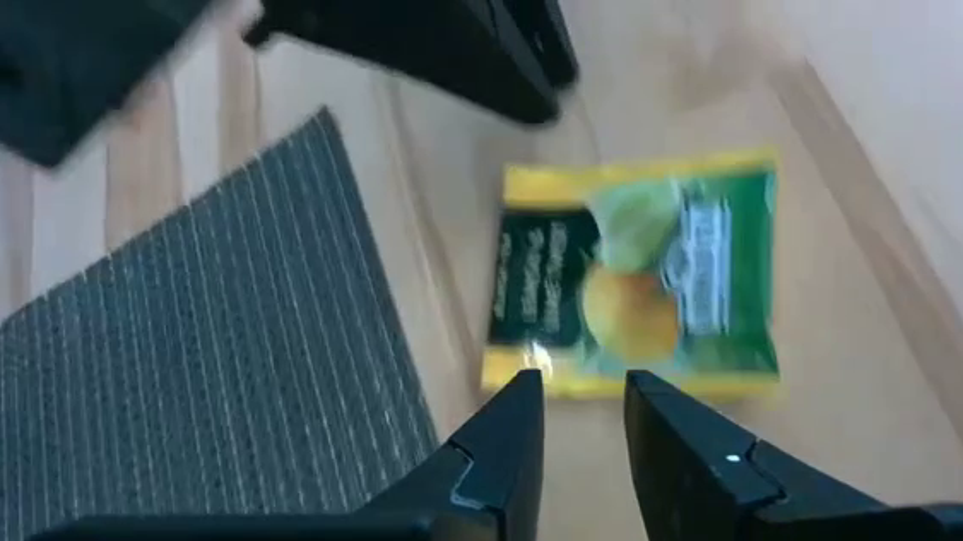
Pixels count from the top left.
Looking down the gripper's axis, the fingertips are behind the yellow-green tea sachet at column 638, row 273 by 1.9 in.
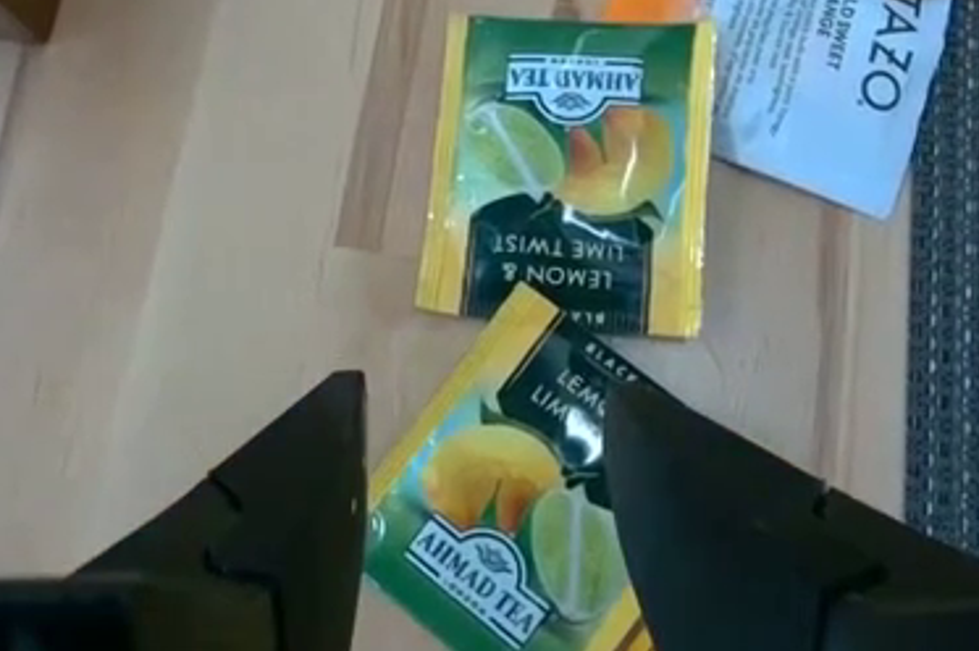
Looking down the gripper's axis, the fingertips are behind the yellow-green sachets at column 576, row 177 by 4.0 in.
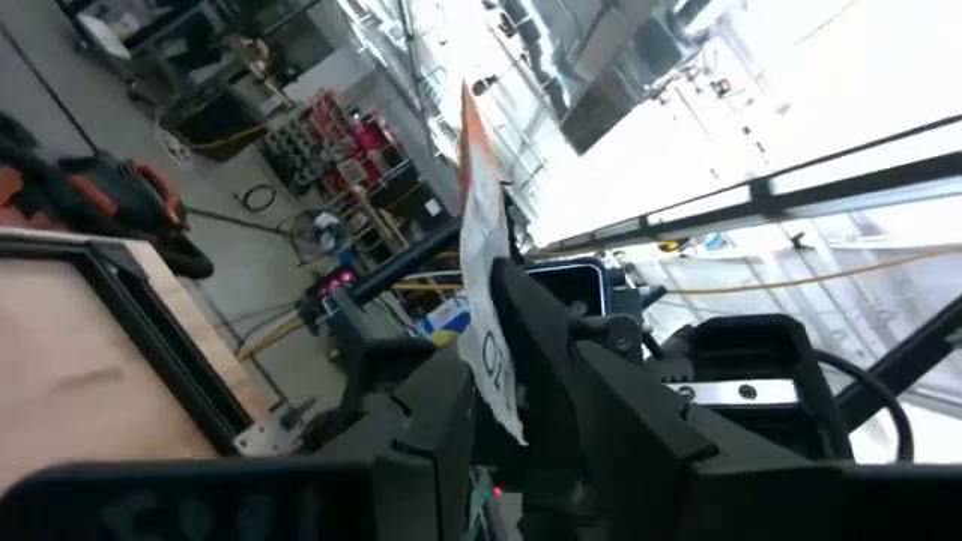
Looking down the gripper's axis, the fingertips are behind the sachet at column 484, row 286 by 0.8 in.
